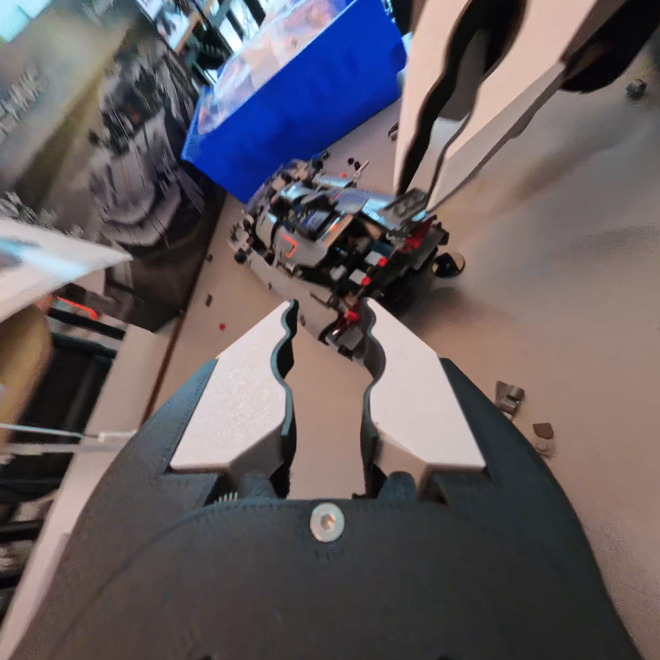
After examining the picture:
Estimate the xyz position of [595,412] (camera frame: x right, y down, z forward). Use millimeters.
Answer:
(139, 43, 145)

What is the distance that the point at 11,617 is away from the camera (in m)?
0.352

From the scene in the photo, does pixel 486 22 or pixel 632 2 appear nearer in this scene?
pixel 632 2

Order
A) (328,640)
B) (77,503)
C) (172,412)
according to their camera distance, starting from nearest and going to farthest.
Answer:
(328,640) → (172,412) → (77,503)

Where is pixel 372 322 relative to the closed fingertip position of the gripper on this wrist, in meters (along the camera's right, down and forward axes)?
(0.017, 0.013, -0.038)

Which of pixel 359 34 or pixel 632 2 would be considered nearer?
pixel 632 2

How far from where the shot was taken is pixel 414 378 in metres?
0.085

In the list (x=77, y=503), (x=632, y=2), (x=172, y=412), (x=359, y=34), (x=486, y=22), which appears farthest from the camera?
(x=77, y=503)

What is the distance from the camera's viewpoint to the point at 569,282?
6.83 inches

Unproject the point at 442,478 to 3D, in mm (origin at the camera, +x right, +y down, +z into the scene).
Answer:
(24, 32, 59)

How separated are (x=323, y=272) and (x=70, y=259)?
0.641 ft

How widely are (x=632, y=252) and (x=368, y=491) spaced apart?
21.8 cm

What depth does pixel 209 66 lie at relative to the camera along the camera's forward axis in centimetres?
224.4

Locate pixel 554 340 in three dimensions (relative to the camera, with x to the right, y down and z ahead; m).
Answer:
(0.135, 0.006, 0.166)

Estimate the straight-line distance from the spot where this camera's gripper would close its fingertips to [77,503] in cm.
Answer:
47.5

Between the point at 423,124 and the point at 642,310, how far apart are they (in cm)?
15.4

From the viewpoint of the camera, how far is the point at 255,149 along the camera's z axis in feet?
1.220

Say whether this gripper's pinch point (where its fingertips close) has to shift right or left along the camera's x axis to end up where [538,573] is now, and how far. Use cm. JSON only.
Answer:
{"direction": "right", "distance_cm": 3.5}

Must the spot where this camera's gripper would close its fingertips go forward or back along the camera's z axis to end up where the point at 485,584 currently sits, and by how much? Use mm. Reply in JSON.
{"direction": "back", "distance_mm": 110}

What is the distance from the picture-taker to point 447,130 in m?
0.277

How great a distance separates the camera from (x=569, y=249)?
0.181 metres

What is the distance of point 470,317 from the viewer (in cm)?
19.7

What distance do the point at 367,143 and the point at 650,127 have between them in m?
0.246

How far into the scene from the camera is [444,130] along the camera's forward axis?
0.280 meters

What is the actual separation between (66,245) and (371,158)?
312mm

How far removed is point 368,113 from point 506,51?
0.972 feet

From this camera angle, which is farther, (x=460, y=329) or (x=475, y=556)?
(x=460, y=329)
